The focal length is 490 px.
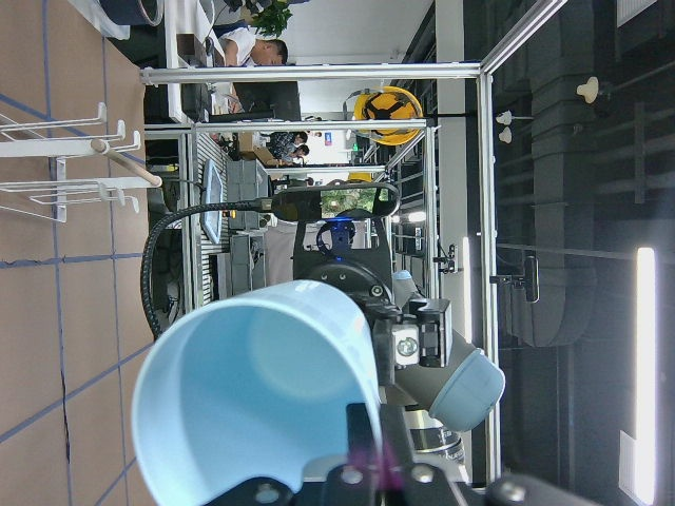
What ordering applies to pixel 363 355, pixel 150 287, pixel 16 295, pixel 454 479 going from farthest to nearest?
pixel 16 295, pixel 150 287, pixel 363 355, pixel 454 479

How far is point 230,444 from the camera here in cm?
17.6

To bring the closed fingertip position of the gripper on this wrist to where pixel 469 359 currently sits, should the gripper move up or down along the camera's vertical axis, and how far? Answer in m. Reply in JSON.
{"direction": "down", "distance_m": 0.034}

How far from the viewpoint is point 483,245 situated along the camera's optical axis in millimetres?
1359

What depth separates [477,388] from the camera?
0.416 metres

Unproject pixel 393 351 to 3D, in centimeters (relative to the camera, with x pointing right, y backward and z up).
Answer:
(2.3, -21.3, -4.3)

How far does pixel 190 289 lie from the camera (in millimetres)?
1829

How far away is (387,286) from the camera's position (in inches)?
12.82

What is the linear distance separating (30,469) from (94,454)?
0.728ft

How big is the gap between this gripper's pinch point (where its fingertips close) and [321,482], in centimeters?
5.1

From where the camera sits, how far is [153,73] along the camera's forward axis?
1.277 m

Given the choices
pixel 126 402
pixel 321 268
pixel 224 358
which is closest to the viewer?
pixel 224 358

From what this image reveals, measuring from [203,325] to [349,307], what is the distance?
5.4cm

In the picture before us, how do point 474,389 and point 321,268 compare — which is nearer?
point 321,268

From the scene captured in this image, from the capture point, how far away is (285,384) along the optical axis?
206 mm

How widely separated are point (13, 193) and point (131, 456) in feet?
2.251

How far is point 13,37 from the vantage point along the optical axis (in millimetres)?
720

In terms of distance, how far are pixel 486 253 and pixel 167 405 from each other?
128.6 centimetres

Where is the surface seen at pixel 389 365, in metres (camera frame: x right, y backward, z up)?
(0.020, -0.202, -0.047)

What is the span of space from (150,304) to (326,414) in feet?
0.710

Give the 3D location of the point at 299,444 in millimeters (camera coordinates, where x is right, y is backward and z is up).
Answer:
(-17, -191, -75)

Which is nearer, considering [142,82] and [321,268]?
[321,268]

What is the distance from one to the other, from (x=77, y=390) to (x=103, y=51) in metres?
0.701

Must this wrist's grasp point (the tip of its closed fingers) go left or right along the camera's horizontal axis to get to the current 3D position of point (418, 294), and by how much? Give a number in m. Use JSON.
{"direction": "right", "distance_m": 0.055}

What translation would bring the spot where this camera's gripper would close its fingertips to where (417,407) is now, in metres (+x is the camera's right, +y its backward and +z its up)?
(0.068, -0.358, -0.106)

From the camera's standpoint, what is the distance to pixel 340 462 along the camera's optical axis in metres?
0.119

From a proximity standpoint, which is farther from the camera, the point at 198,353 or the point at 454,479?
the point at 198,353
